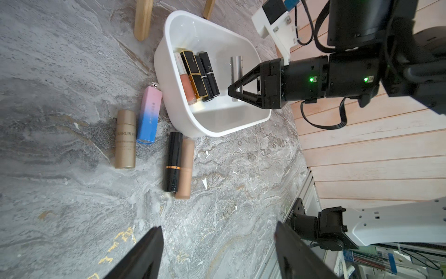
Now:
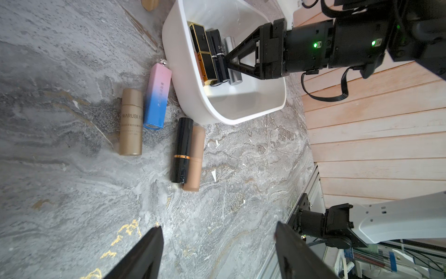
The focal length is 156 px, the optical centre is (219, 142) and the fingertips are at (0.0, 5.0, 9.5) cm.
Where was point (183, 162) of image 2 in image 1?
[173, 172]
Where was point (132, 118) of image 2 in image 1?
[126, 135]
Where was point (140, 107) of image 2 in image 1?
[133, 125]
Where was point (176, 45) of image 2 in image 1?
[165, 71]
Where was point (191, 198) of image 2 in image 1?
[183, 206]
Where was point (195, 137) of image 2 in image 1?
[185, 149]
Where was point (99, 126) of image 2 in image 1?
[97, 144]
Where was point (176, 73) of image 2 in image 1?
[166, 93]
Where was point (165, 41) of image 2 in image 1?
[157, 66]
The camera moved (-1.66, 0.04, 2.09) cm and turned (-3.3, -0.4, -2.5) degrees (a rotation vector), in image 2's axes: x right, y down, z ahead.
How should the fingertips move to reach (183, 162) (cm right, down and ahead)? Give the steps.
In image 1: (173, 172)
Lens distortion: small
Without the rotation = (173, 172) rotated by (3.3, 0.4, 2.5) degrees = (174, 161)
Shift in x = 174 - 183 = -9 px, too small to triangulate
Depth ≈ 19.1 cm
Right of the camera = (x - centre x) · depth / focal length = (183 - 219) · 19.1 / 156 = -4.4 cm
Down from the camera = (y - centre y) · depth / focal length = (162 - 142) · 19.1 / 156 = 2.4 cm
Offset = (right, down, depth) - fingertips = (-4.4, 2.4, 19.1) - (0.0, 5.0, 9.5) = (-4.4, -2.6, 9.6) cm
Is that point where the fingertips would close? no
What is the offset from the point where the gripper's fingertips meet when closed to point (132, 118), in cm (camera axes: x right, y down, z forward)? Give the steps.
In image 1: (126, 135)
Lens distortion: small
Without the rotation = (126, 135) rotated by (3.3, 0.4, 2.5) degrees = (128, 122)
Shift in x = 128 - 132 = -4 px, too small to triangulate
Depth ≈ 15.4 cm
Right of the camera = (x - centre x) · depth / focal length = (132 - 219) · 15.4 / 156 = -8.6 cm
Down from the camera = (y - centre y) · depth / focal length = (118 - 142) · 15.4 / 156 = -2.4 cm
Offset = (right, down, depth) - fingertips = (-8.6, -2.4, 15.4) - (0.0, 5.0, 9.5) = (-8.6, -7.4, 5.9) cm
Is that point where the fingertips would close? no
